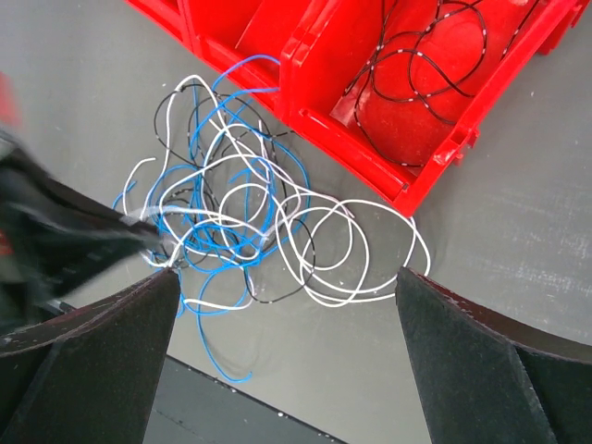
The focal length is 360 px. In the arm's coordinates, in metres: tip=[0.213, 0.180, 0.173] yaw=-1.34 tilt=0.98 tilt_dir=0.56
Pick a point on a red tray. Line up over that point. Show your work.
Red tray: at (324, 41)
Spot straight below the gripper: (374, 256)
Error right in the picture ~ -0.015 m
Error up in the picture ~ 0.143 m
Picture right, in the arm's axes = (cos(yaw), sin(yaw)) = (cos(-1.34), sin(-1.34)) = (0.229, -0.973)
Picture up, in the arm's axes = (-sin(yaw), cos(yaw)) = (0.973, 0.229)
Move = error right * picture right + error up * picture up = -0.015 * (0.229, -0.973) + 0.143 * (0.973, 0.229) = (0.136, 0.047) m
New position = tip + move = (0.213, 0.180) + (0.136, 0.047) = (0.349, 0.227) m
Length of the move = sqrt(0.136**2 + 0.047**2) = 0.144 m
Already lined up (within 0.02 m)? 0.144 >= 0.02, so no
